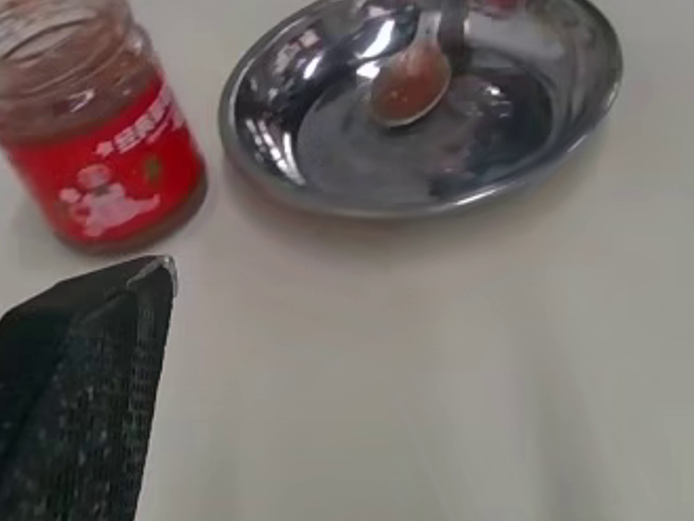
Tell me the distance between the camera and the point at (15, 112). (in centimeters)
=> 24.5 cm
What's the spatial distance between the round shiny steel dish located at (538, 108) and the point at (1, 431)? (in centimeters)
=> 24.9 cm
From the camera, how far is the round shiny steel dish located at (538, 108)? (in centimeters)
=> 28.6 cm
distance from camera to the point at (209, 129)? (in centimeters)
=> 33.2 cm
Distance, the point at (87, 51) to the point at (119, 279)? (in centimeters)
=> 17.8 cm
Distance of the point at (209, 129) relative to the point at (676, 62)? (in centimeters)
=> 17.9 cm
How far is the point at (87, 51) from where the picture was taken? (in centimeters)
=> 24.5 cm
